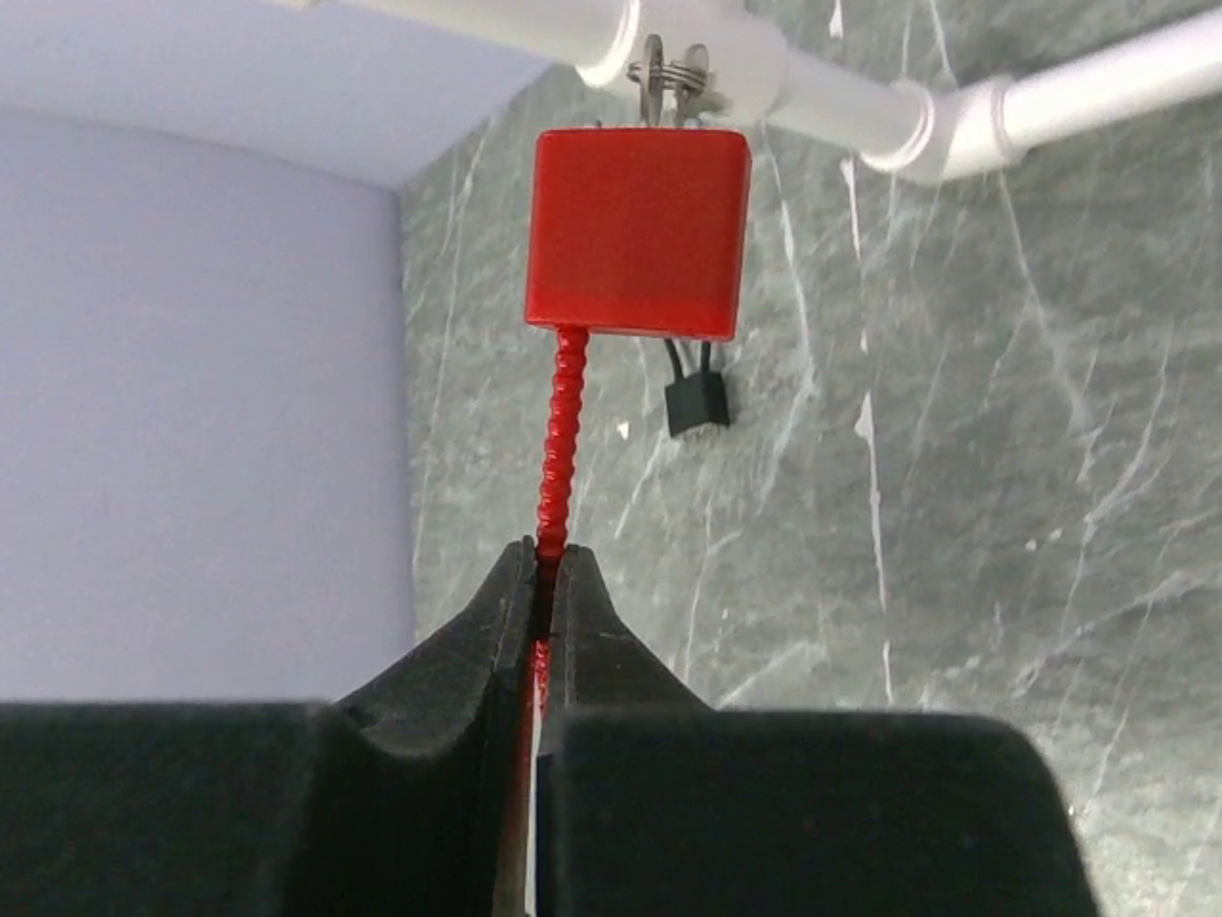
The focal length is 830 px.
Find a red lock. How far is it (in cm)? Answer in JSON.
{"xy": [638, 211], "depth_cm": 12.3}
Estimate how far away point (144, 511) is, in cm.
67.9
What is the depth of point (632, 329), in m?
0.13
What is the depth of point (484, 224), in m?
0.67
